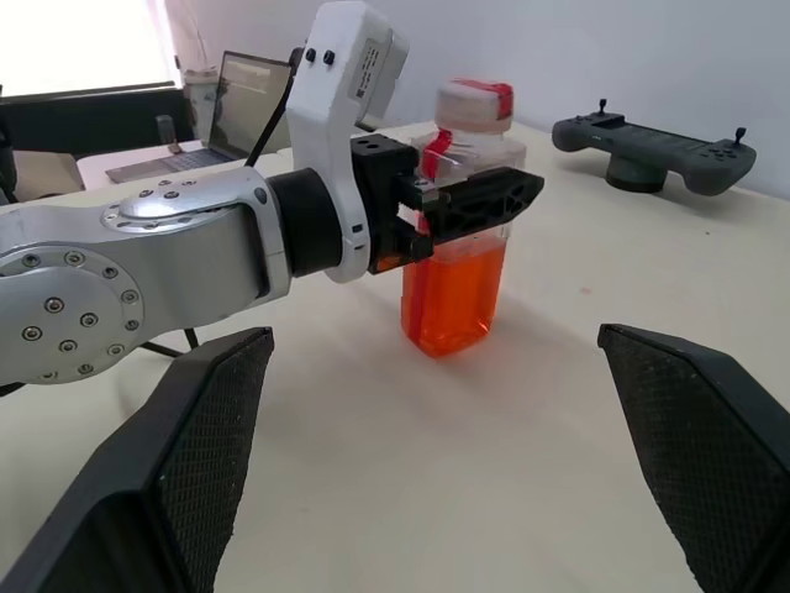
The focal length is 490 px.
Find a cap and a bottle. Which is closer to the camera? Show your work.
Cap: pixel (470, 105), depth ≈ 25.4 cm
Bottle: pixel (451, 289), depth ≈ 29.4 cm
Comparison: 25.4 < 29.4
Closer: cap
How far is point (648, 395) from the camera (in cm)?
8.5
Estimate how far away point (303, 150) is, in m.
0.227
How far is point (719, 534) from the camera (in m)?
0.066
